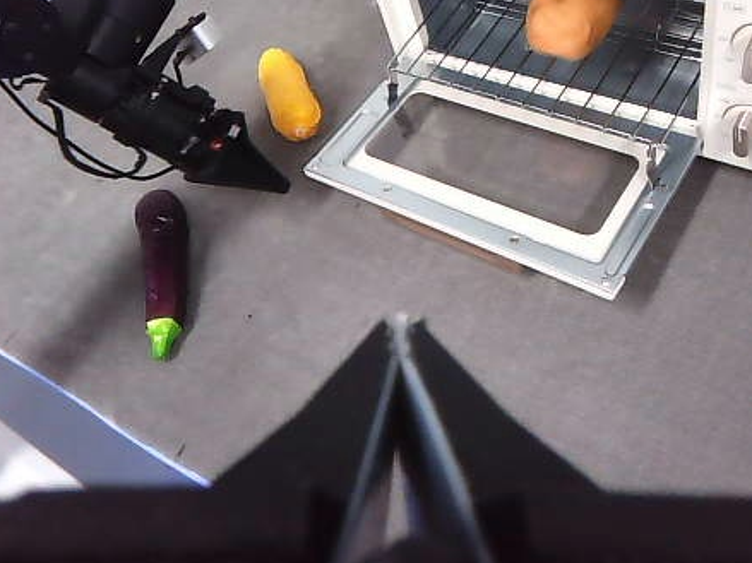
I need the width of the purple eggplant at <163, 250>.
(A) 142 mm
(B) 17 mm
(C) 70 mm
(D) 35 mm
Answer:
D
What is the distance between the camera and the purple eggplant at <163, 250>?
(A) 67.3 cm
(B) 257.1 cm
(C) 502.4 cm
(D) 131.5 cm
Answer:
A
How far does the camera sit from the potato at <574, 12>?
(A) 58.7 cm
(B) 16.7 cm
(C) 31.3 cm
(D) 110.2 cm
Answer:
A
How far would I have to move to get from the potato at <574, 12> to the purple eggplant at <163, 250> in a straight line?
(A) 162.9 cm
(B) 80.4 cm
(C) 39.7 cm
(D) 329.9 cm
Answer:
C
